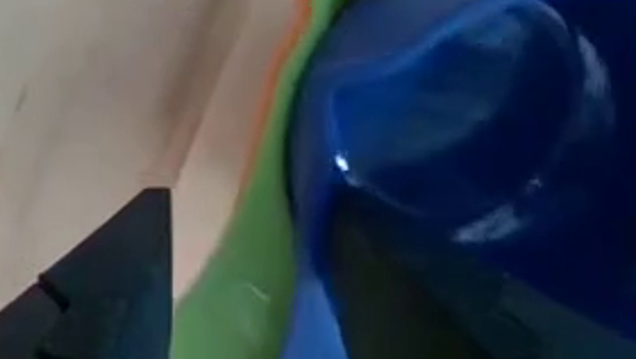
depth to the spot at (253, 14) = 17.8cm.
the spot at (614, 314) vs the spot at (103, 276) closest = The spot at (103, 276).
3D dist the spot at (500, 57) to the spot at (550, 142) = 1.9cm.
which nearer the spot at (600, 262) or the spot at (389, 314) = The spot at (389, 314).
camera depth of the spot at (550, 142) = 14.8cm.
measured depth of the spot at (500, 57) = 14.4cm.
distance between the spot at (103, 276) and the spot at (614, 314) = 9.0cm.
